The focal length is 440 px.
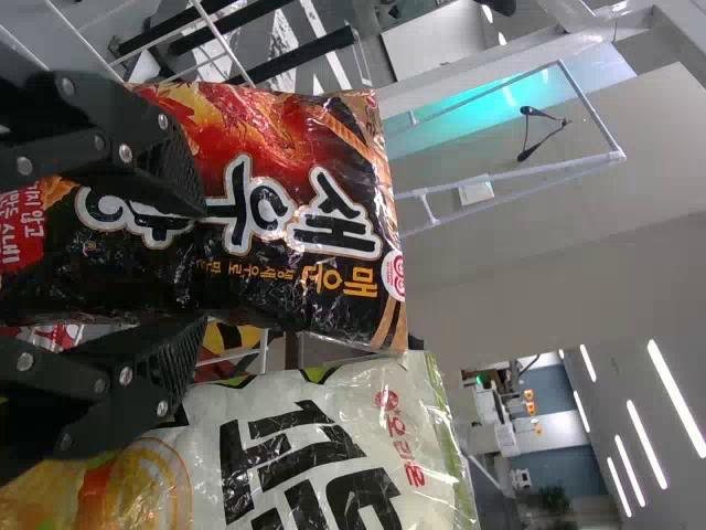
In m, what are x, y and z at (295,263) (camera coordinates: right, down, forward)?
(-0.027, 0.000, 0.191)

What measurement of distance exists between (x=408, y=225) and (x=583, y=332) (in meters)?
0.785

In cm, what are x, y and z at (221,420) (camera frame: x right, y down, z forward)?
(-4.9, 5.7, 15.5)

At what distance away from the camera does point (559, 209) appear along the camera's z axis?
4.448 ft

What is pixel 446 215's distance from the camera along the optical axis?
151.1 centimetres

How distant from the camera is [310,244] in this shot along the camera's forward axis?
0.639 feet

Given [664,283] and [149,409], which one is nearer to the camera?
[149,409]

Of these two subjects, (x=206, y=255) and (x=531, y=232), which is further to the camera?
(x=531, y=232)

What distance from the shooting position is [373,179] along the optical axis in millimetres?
219

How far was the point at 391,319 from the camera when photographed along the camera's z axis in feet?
0.644

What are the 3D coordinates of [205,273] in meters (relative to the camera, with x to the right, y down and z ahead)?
(-0.063, 0.005, 0.181)

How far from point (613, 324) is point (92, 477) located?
1.782 m

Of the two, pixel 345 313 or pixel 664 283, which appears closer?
pixel 345 313

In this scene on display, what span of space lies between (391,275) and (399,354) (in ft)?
0.122

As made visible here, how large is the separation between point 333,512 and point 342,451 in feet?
0.070

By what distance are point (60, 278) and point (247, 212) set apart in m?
0.079

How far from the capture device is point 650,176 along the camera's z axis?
1.287 meters

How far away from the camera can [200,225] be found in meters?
0.185

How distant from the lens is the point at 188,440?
146 mm

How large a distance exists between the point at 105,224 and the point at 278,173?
76 millimetres

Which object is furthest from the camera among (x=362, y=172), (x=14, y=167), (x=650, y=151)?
(x=650, y=151)

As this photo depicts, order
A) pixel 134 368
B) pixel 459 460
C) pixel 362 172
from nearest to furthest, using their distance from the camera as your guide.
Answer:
pixel 134 368 < pixel 459 460 < pixel 362 172

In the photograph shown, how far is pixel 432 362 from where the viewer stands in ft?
0.691
